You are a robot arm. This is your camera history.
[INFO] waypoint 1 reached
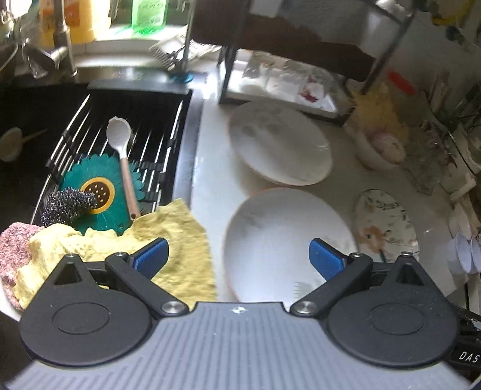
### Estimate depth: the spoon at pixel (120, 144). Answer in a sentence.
The distance from the camera to the spoon at pixel (120, 144) is 0.37 m.

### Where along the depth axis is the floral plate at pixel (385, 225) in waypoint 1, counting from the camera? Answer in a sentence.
The photo places the floral plate at pixel (385, 225) in waypoint 1 at a depth of 0.35 m.

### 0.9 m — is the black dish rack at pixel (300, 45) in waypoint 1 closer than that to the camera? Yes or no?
Yes

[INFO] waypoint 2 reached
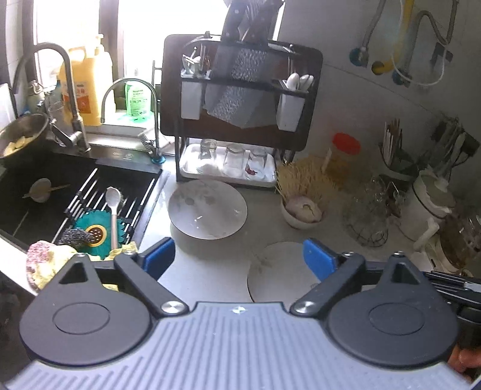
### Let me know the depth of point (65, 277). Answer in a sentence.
The distance from the camera to point (65, 277) comes out to 0.07 m.

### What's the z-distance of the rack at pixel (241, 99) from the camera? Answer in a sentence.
The distance between the lens and the rack at pixel (241, 99) is 0.45 m.

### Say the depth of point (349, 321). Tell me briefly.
From the lens, point (349, 321) is about 0.05 m away.

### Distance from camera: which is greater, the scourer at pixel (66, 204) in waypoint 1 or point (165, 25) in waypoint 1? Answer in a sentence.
Between point (165, 25) in waypoint 1 and the scourer at pixel (66, 204) in waypoint 1, the one that lies farther from the camera is point (165, 25) in waypoint 1.

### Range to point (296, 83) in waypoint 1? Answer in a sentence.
Measured from the camera, point (296, 83) in waypoint 1 is 0.45 m away.

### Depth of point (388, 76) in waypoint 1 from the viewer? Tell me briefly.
The depth of point (388, 76) in waypoint 1 is 0.46 m.

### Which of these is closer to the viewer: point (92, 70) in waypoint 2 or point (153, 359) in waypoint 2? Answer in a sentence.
Checking point (92, 70) in waypoint 2 against point (153, 359) in waypoint 2, the one with less depth is point (153, 359) in waypoint 2.

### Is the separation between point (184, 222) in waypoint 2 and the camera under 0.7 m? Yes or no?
Yes

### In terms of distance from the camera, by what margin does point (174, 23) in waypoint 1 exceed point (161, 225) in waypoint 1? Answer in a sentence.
The distance from the camera to point (174, 23) in waypoint 1 minus the distance to point (161, 225) in waypoint 1 comes out to 0.19 m.

